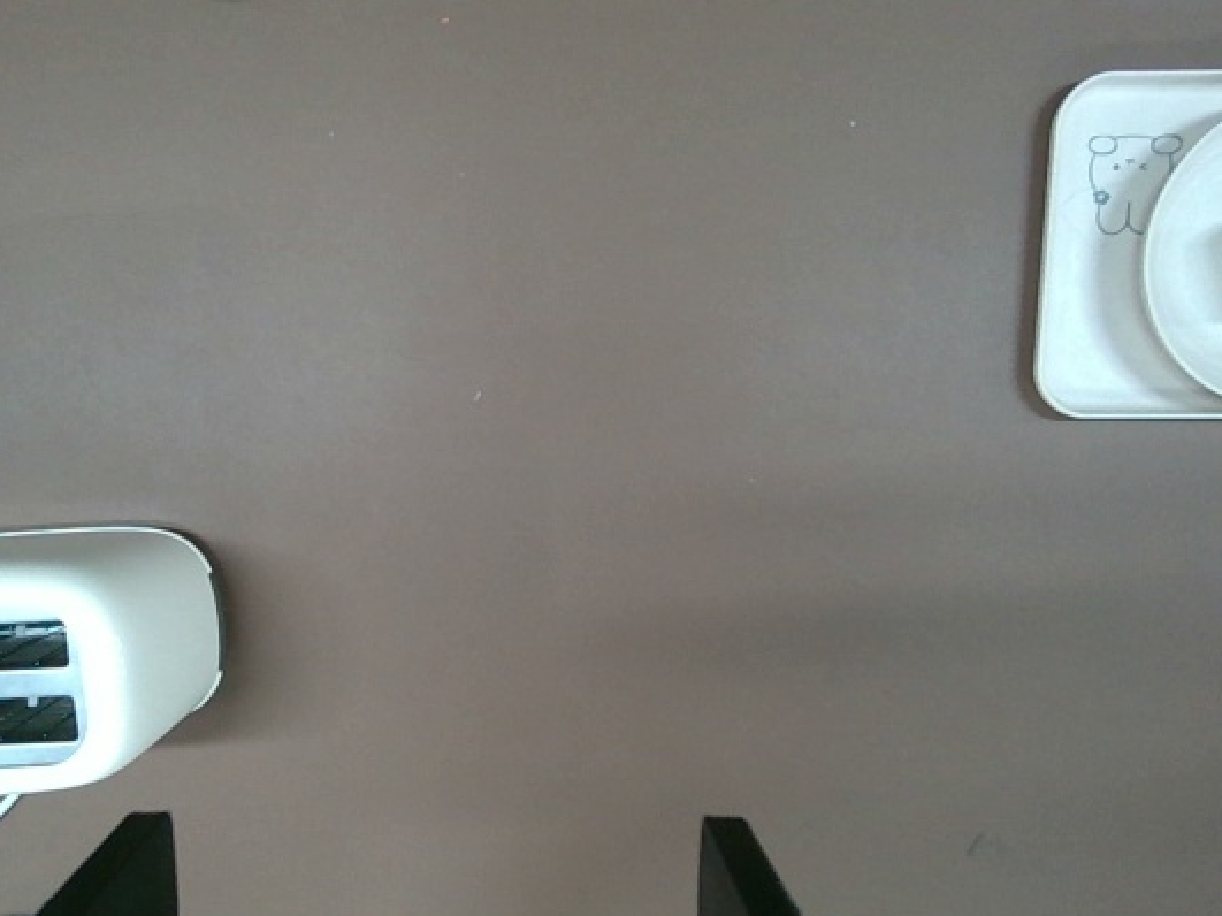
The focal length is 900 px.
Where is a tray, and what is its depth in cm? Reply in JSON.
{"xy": [1085, 339], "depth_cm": 59.5}
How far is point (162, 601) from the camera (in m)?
0.539
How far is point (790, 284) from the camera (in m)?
0.599
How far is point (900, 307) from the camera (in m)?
0.599
